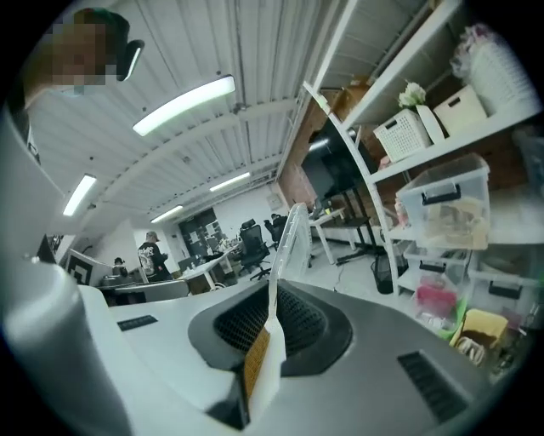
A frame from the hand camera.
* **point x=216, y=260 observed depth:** 2.5 meters
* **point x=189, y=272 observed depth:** 1.9 meters
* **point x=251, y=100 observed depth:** 1.7 meters
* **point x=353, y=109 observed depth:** 0.6 meters
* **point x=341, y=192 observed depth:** 1.4 meters
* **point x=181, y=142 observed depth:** 1.6 meters
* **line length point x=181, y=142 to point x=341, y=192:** 2.5 meters
